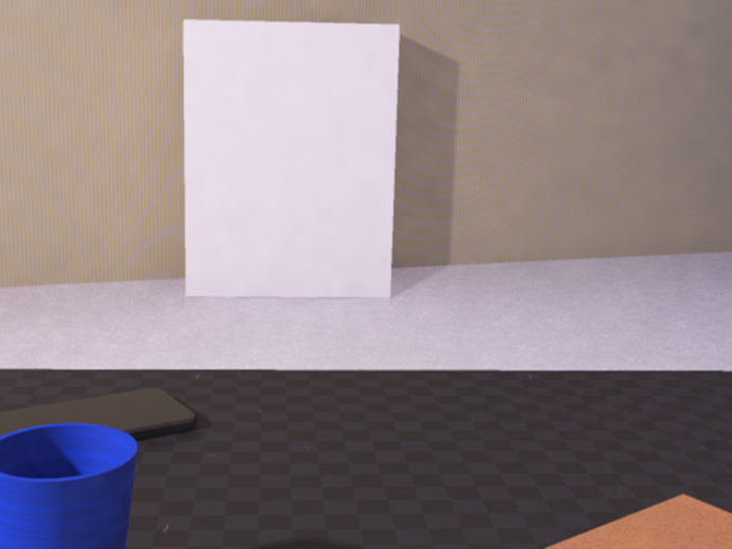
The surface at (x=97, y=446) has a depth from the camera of 0.49 metres.
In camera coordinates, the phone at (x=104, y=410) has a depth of 0.72 metres.
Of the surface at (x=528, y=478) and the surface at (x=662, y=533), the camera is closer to the surface at (x=662, y=533).
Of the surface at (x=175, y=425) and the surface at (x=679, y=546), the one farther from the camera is the surface at (x=175, y=425).
